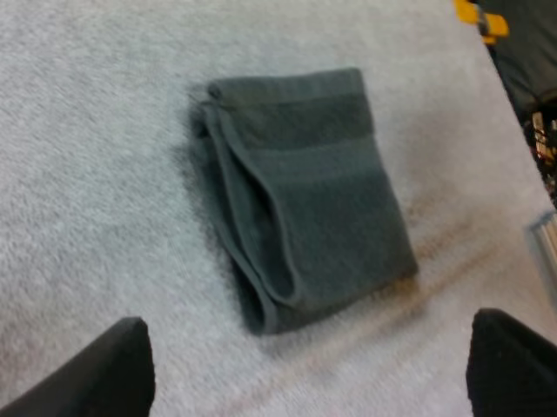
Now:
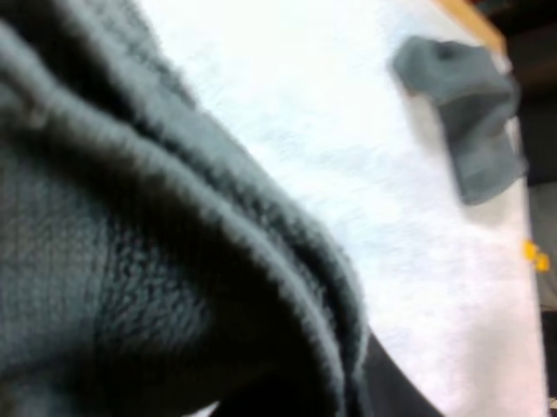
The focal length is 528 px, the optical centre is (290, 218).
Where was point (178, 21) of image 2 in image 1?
out of view
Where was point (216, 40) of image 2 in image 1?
out of view
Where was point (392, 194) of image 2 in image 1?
out of view
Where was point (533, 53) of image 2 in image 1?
out of view
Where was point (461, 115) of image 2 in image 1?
out of view
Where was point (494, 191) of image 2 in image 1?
out of view
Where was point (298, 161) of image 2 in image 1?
out of view
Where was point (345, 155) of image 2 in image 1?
out of view
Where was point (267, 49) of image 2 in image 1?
out of view
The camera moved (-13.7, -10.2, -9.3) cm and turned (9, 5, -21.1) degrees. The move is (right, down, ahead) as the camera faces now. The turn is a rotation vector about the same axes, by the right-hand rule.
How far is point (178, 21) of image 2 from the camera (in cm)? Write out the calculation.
Match in image 1: out of view, so can't triangulate
Depth by eye ≈ 32.6 cm
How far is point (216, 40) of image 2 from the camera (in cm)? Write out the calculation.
Match in image 1: out of view, so can't triangulate
Depth by eye ≈ 34.8 cm
